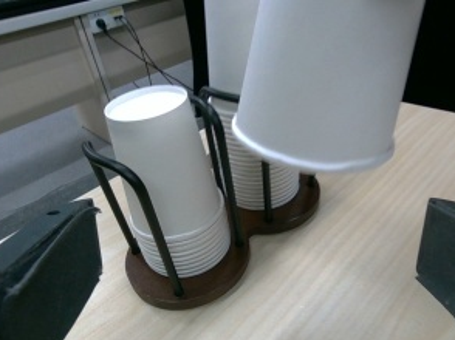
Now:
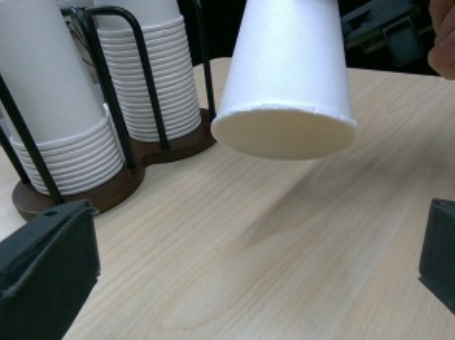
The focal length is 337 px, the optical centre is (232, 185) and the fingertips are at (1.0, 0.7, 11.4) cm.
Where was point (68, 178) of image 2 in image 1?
[187, 265]
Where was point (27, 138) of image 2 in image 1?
[158, 234]
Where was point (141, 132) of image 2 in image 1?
[248, 201]
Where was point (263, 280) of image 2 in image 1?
out of view
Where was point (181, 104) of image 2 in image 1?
[287, 171]
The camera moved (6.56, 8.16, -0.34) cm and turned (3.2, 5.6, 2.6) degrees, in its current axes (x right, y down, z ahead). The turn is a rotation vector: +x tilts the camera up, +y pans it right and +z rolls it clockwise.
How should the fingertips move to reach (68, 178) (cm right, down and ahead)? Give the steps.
In image 1: (187, 265)
Lens distortion: small
Without the rotation = (187, 265) rotated by (-3.2, -5.6, -2.6) degrees = (156, 290)
Disparity in y = 290 - 178 = 112 px
Pixels from centre = 290 - 185 = 105 px
Depth = (focal length * move down - pixels from centre * move ahead) / disparity = (337 * 8.16 - 105 * (-0.34)) / 112 = (2749.92 - (-35.7)) / 112 = 2785.62 / 112 = 24.9 cm
Right of the camera = (x - centre x) * depth / focal length = (68 - 232) * 24.9 / 337 = -12.1 cm
Down from the camera = (y - centre y) * depth / focal length = (178 - 185) * 24.9 / 337 = -0.5 cm
Offset = (right, down, depth) - fingertips = (-12.1, -0.5, 24.9) - (1.0, 0.7, 11.4) = (-13.1, -1.2, 13.5) cm
Would the fingertips close on that exact spot? no
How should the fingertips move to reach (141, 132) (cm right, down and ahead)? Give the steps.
In image 1: (248, 201)
Lens distortion: small
Without the rotation = (248, 201) rotated by (-3.2, -5.6, -2.6) degrees = (216, 220)
Disparity in y = 220 - 132 = 88 px
Pixels from centre = 220 - 185 = 35 px
Depth = (focal length * move down - pixels from centre * move ahead) / disparity = (337 * 8.16 - 35 * (-0.34)) / 88 = (2749.92 - (-11.9)) / 88 = 2761.82 / 88 = 31.4 cm
Right of the camera = (x - centre x) * depth / focal length = (141 - 232) * 31.4 / 337 = -8.5 cm
Down from the camera = (y - centre y) * depth / focal length = (132 - 185) * 31.4 / 337 = -4.9 cm
Offset = (right, down, depth) - fingertips = (-8.5, -4.9, 31.4) - (1.0, 0.7, 11.4) = (-9.5, -5.6, 20.0) cm
Would the fingertips close on that exact spot? no
